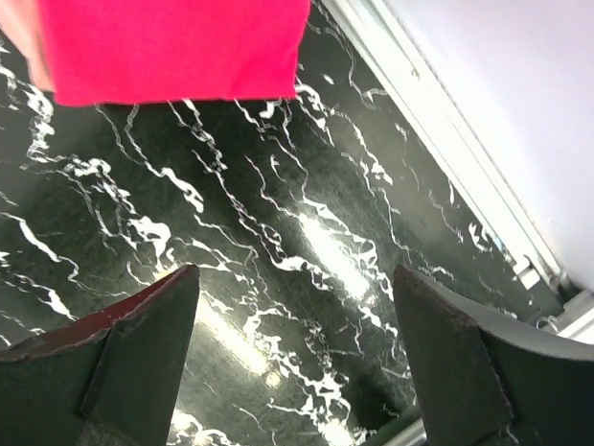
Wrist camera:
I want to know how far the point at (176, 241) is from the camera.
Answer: 372 millimeters
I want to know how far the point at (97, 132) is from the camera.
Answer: 342 millimeters
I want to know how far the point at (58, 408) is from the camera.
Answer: 63 millimeters
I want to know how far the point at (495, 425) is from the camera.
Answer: 73 millimeters
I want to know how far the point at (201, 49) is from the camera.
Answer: 300 millimeters
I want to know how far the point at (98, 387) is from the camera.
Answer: 75 millimeters
